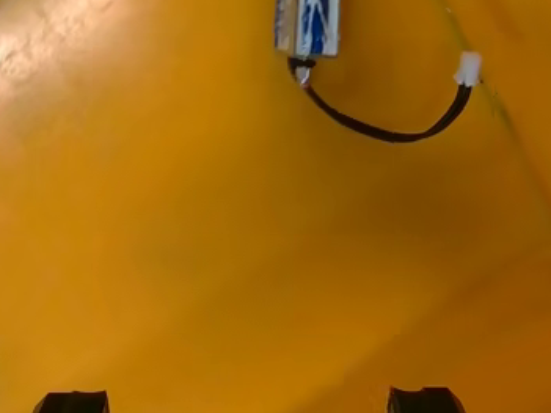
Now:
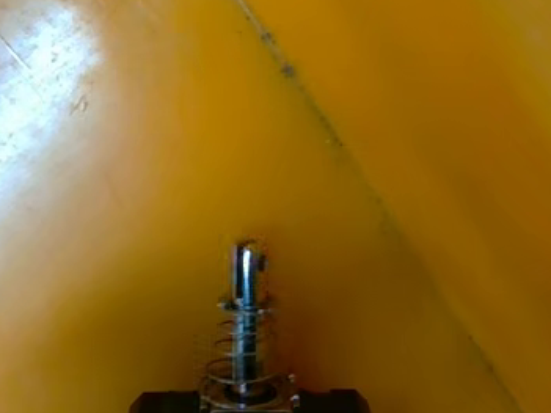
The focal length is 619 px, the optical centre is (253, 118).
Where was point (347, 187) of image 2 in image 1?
out of view
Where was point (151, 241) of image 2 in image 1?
out of view
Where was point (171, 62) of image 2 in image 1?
out of view
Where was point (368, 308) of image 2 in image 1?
out of view
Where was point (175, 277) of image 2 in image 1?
out of view
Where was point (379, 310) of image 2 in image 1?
out of view
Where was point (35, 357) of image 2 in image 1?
out of view
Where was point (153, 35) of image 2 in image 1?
out of view
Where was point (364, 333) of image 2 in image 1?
out of view
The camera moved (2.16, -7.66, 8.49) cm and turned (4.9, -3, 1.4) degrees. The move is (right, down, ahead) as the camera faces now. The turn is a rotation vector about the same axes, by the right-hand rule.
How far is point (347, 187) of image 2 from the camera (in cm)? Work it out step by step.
Match in image 1: out of view, so can't triangulate
Estimated depth ≈ 10.4 cm
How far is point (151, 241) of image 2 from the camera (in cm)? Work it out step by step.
Match in image 1: out of view, so can't triangulate
Estimated depth ≈ 10.2 cm
